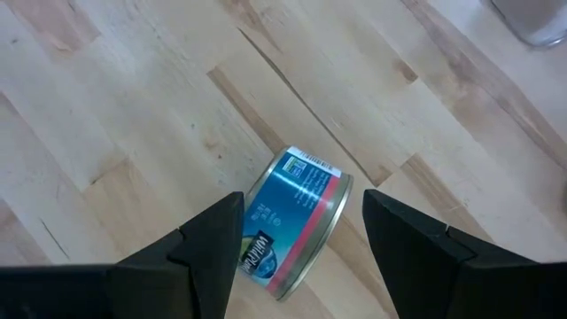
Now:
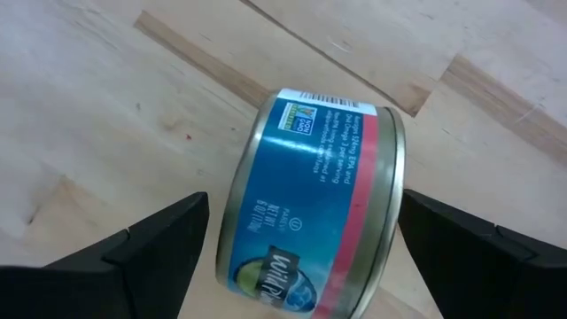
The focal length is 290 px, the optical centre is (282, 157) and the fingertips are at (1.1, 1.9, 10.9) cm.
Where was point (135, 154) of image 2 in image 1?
[180, 157]
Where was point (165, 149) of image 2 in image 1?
[201, 159]
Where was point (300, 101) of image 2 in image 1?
[299, 157]
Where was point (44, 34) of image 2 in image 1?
[148, 63]
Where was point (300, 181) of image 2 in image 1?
[285, 200]
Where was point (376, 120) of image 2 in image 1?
[338, 180]
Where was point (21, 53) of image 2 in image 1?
[129, 71]
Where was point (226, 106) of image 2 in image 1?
[251, 143]
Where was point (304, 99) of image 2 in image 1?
[301, 157]
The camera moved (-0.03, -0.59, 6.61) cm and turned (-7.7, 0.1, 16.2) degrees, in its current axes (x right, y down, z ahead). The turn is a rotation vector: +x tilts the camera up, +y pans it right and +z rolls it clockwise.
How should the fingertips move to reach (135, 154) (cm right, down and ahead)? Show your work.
In image 1: (180, 157)
Lens distortion: small
Without the rotation = (180, 157) rotated by (7.7, -0.1, -16.2) degrees = (178, 147)
Shift in x = 178 - 135 = 43 px
Pixels from centre = 178 - 282 = -104 px
Depth = (focal length * move right - pixels from centre * move ahead) / shift = (290 * (-0.03) - (-104) * 6.61) / 43 = (-8.7 - (-687.44)) / 43 = 678.74 / 43 = 15.8 cm
Right of the camera = (x - centre x) * depth / focal length = (135 - 282) * 15.8 / 290 = -8.0 cm
Down from the camera = (y - centre y) * depth / focal length = (154 - 157) * 15.8 / 290 = -0.2 cm
From the fingertips = (right, down, depth) - fingertips = (-8.0, -0.2, 15.8) - (1.1, 1.9, 10.9) = (-9.1, -2.1, 4.9) cm
Would closing now pinch that exact spot? no
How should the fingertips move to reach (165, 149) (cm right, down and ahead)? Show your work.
In image 1: (201, 159)
Lens distortion: small
Without the rotation = (201, 159) rotated by (7.7, -0.1, -16.2) degrees = (199, 143)
Shift in x = 199 - 165 = 34 px
Pixels from centre = 199 - 282 = -83 px
Depth = (focal length * move right - pixels from centre * move ahead) / shift = (290 * (-0.03) - (-83) * 6.61) / 34 = (-8.7 - (-548.63)) / 34 = 539.93 / 34 = 15.9 cm
Right of the camera = (x - centre x) * depth / focal length = (165 - 282) * 15.9 / 290 = -6.4 cm
Down from the camera = (y - centre y) * depth / focal length = (149 - 157) * 15.9 / 290 = -0.4 cm
From the fingertips = (right, down, depth) - fingertips = (-6.4, -0.4, 15.9) - (1.1, 1.9, 10.9) = (-7.5, -2.3, 5.0) cm
Would closing now pinch that exact spot? no
